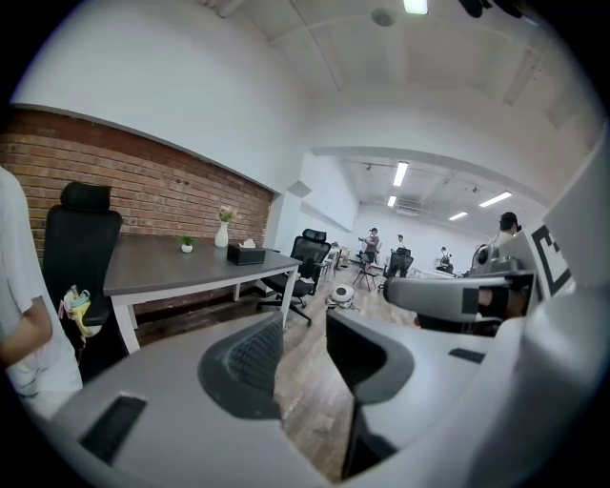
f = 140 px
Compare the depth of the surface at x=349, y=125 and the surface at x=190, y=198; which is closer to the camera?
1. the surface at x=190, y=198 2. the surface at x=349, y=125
1.
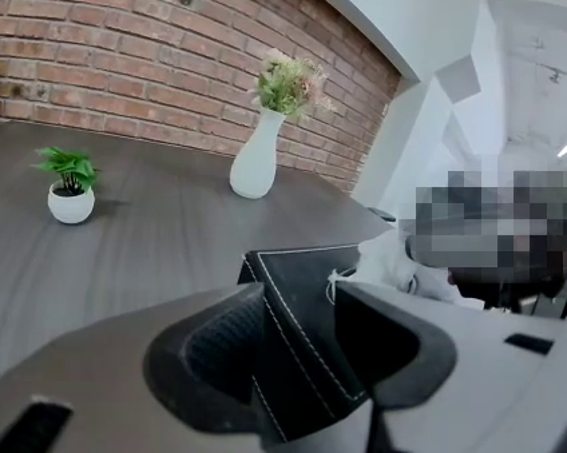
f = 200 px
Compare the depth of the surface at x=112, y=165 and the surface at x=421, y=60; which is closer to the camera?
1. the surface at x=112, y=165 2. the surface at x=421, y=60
1.
